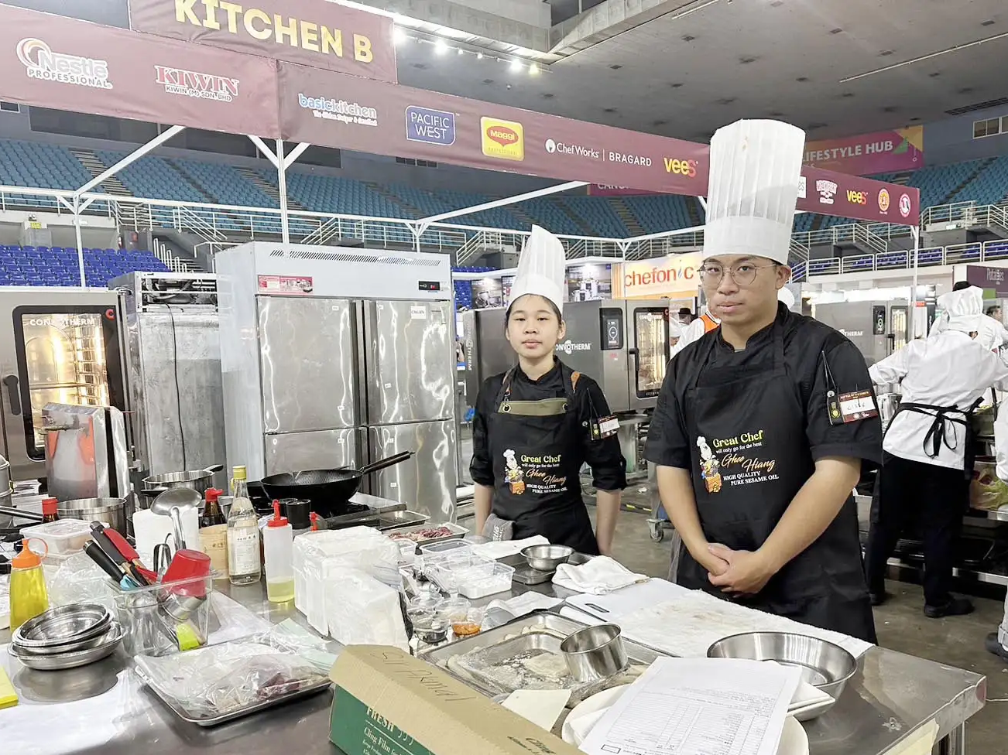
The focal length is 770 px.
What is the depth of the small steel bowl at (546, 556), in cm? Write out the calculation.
Edges: (521, 550), (572, 553)
True size ≈ 13.8 cm
Size in pixels = √((572 - 521)² + (553 - 550)²) = 51 px
Depth = focal length × true size / size in pixels = 770 × 13.8 / 51 = 208.4 cm
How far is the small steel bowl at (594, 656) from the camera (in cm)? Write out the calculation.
Edges: (565, 661), (624, 645)
True size ≈ 10.8 cm
Size in pixels = √((624 - 565)² + (661 - 645)²) = 61 px
Depth = focal length × true size / size in pixels = 770 × 10.8 / 61 = 136.3 cm
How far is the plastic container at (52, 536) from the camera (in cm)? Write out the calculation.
Edges: (23, 540), (91, 524)
True size ≈ 19.2 cm
Size in pixels = √((91 - 23)² + (540 - 524)²) = 70 px
Depth = focal length × true size / size in pixels = 770 × 19.2 / 70 = 211.2 cm
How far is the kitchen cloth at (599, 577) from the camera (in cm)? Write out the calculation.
Edges: (551, 581), (648, 577)
True size ≈ 24.2 cm
Size in pixels = √((648 - 551)² + (581 - 577)²) = 97 px
Depth = focal length × true size / size in pixels = 770 × 24.2 / 97 = 192.1 cm
